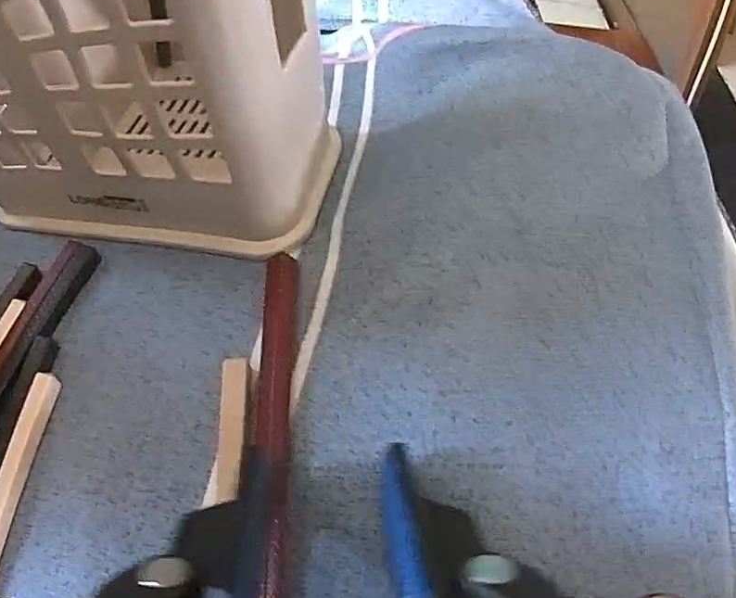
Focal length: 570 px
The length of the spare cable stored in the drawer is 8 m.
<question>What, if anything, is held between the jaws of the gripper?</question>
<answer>Nothing is held between them.</answer>
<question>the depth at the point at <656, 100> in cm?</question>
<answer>around 17.6 cm</answer>
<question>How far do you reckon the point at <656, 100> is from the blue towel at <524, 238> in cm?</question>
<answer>around 7.9 cm</answer>
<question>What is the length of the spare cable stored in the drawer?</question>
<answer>The spare cable is 8 m long.</answer>
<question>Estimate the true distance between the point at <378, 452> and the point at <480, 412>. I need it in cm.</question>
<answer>around 2.8 cm</answer>
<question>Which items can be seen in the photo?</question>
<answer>A plastic basket, coloured sticks, a cloth-covered surface, white cords and gripper jaws.</answer>
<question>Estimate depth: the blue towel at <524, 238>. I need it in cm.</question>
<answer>around 16.4 cm</answer>
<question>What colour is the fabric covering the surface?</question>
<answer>The fabric is greyish blue.</answer>
